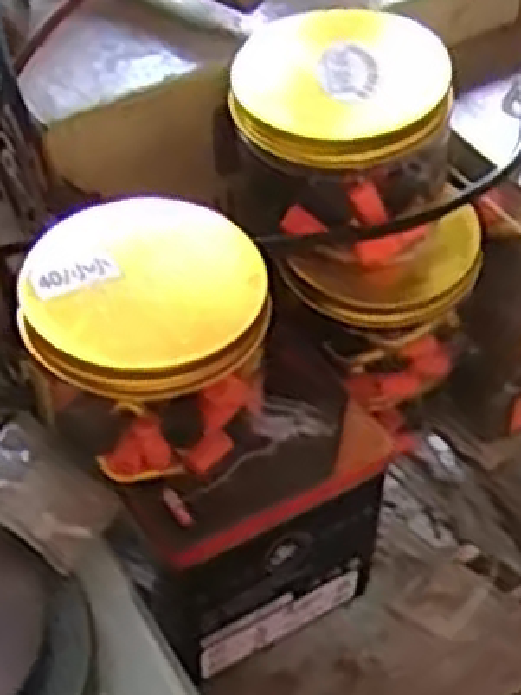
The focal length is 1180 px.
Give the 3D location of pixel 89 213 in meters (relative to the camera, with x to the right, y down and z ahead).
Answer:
(-0.061, -0.048, 0.417)

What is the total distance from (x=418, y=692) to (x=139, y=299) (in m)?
0.205

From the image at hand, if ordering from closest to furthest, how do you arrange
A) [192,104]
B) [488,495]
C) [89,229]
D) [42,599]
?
[42,599] < [89,229] < [192,104] < [488,495]

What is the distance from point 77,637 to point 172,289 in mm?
115

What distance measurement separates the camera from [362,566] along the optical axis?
0.483 m

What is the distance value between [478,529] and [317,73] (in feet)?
0.730

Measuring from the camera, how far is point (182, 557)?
0.407m

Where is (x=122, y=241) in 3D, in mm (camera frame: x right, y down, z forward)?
(-48, -37, 410)

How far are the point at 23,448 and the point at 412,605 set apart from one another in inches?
7.51

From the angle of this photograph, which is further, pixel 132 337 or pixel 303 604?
pixel 303 604

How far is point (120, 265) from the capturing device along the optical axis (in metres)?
0.401

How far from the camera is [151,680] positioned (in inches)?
14.46

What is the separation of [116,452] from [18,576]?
0.177 ft

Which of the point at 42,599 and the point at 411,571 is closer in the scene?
the point at 42,599

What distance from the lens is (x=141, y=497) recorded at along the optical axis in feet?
1.362

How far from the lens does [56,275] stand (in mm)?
398

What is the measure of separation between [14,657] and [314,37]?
24.9cm

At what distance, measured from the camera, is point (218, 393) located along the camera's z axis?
40.2 centimetres

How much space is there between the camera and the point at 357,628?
1.633 ft

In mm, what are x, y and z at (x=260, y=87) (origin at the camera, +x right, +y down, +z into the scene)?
(0, -98, 438)

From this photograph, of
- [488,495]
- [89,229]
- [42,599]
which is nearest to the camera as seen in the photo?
[42,599]

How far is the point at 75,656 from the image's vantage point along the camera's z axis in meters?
0.364
